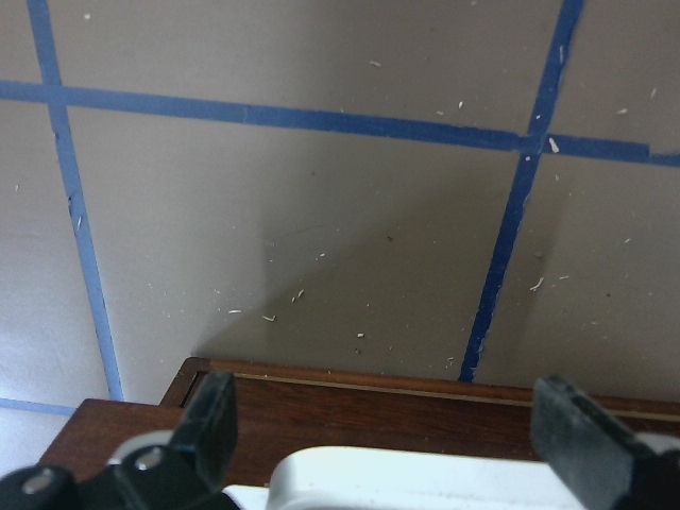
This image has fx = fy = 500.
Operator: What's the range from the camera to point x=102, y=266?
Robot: 297 millimeters.
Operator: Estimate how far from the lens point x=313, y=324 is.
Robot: 306 millimeters.
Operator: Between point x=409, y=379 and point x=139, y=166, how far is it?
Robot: 203 millimeters.
